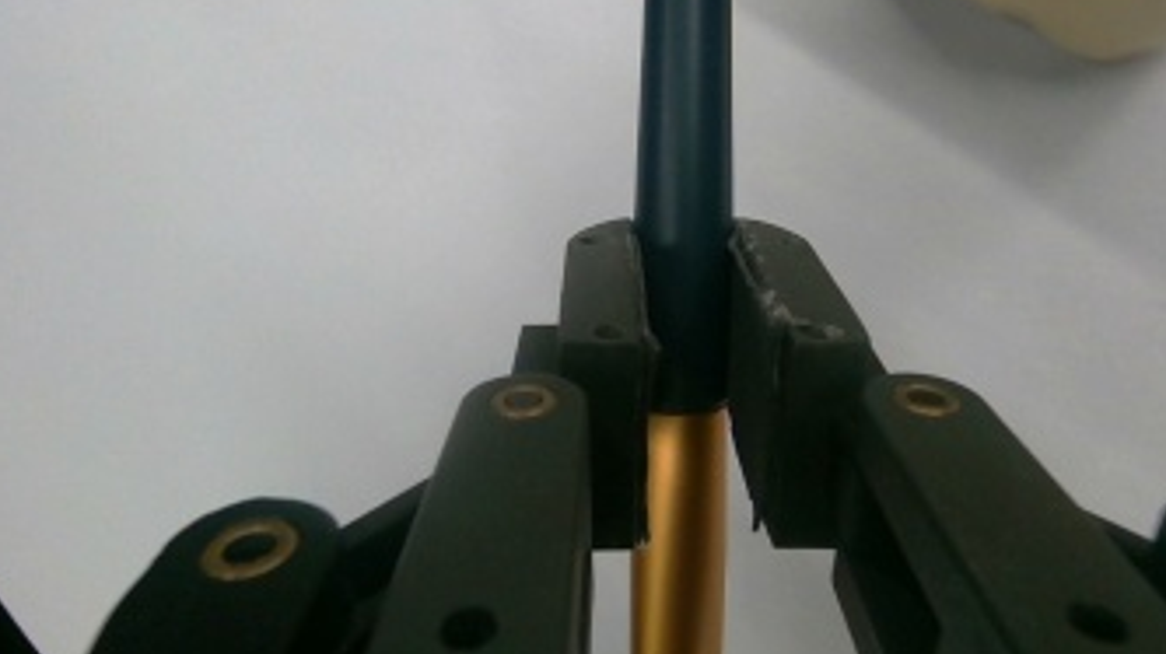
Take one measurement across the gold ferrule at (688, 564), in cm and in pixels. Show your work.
Real size ~ 1.2 cm
Endpoints: (632, 564), (723, 564)
Apparent size = 723 - 632 = 91 px
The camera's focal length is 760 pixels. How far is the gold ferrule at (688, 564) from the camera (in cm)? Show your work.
Distance from the camera = focal length * real size / apparent size = 760 * 1.2 / 91 = 10.0 cm
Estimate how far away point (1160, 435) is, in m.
0.15
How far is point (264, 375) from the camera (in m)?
0.21
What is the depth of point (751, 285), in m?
0.09
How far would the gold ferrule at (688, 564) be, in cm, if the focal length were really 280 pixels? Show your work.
Distance from the camera = focal length * real size / apparent size = 280 * 1.2 / 91 = 3.7 cm
